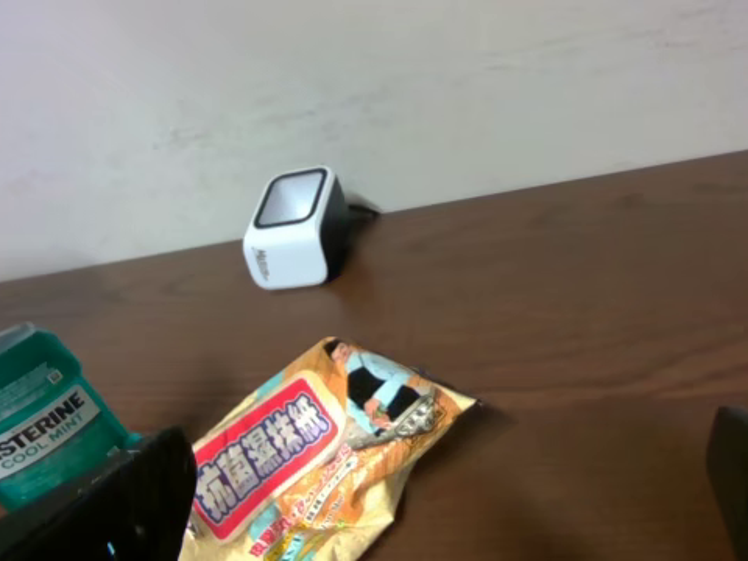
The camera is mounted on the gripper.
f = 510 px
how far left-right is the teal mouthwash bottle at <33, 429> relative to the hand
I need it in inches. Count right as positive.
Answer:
-8.5
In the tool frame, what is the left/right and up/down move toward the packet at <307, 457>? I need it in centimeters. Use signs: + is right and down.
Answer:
(-7.0, 12.3)
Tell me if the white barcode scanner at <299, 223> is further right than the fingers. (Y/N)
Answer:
N.
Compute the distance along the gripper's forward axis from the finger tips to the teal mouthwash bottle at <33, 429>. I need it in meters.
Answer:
0.135
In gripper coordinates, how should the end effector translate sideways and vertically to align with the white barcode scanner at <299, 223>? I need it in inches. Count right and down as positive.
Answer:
(-5.6, 3.5)
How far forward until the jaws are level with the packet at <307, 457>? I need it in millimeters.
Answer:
128
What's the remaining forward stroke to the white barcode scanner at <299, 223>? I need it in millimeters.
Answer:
407
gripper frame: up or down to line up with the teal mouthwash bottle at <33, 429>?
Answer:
down
